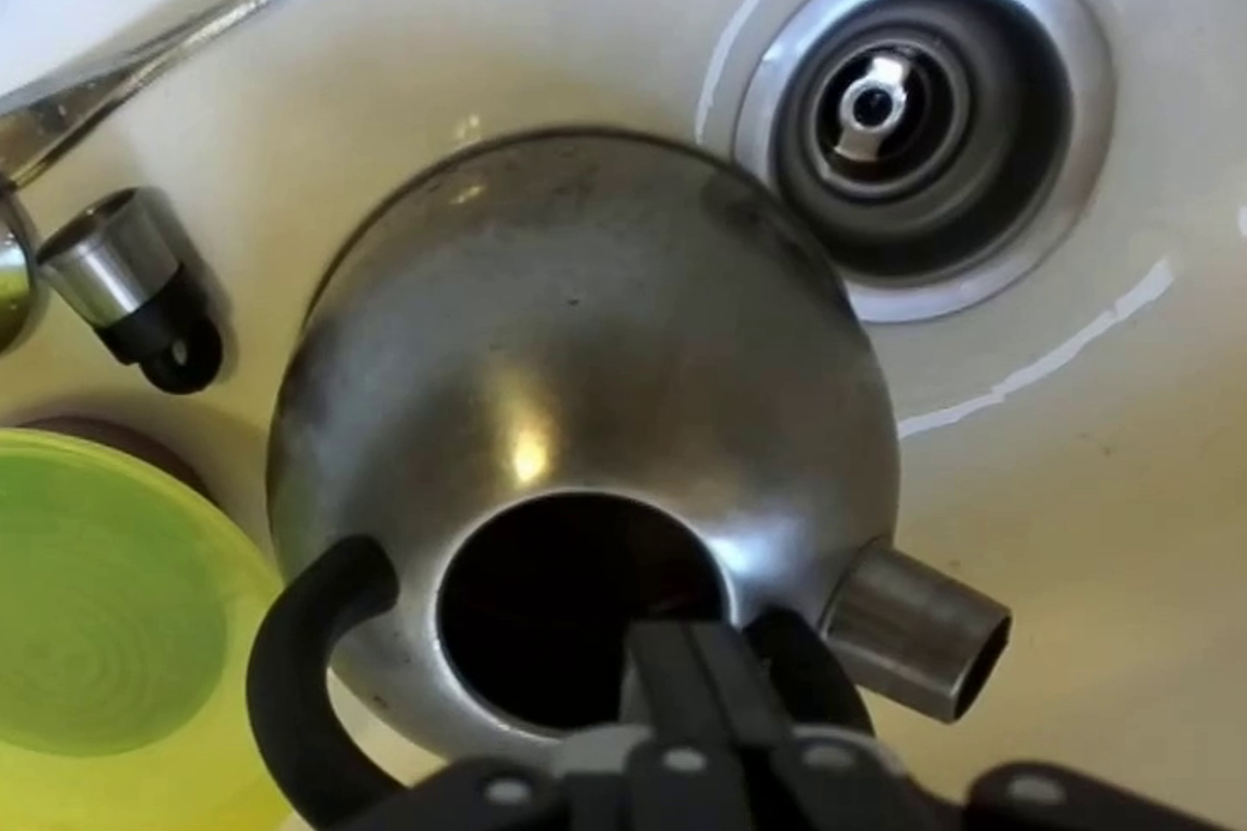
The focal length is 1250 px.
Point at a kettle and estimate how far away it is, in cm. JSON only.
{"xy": [582, 447], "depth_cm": 30.6}
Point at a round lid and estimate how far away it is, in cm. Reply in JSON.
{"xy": [11, 595], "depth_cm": 41.0}
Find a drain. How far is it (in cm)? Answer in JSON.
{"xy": [916, 117], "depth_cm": 38.0}
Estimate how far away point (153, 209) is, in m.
0.396
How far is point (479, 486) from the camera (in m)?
0.310
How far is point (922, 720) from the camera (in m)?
0.484
